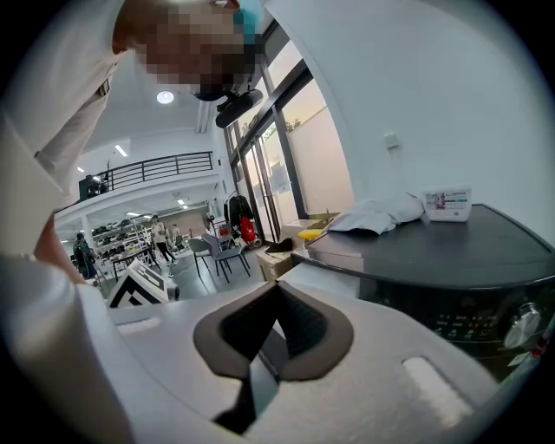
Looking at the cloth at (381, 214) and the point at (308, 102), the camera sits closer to the cloth at (381, 214).
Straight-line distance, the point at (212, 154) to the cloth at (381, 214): 5.5 m.
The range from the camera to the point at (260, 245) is 3.2 m.
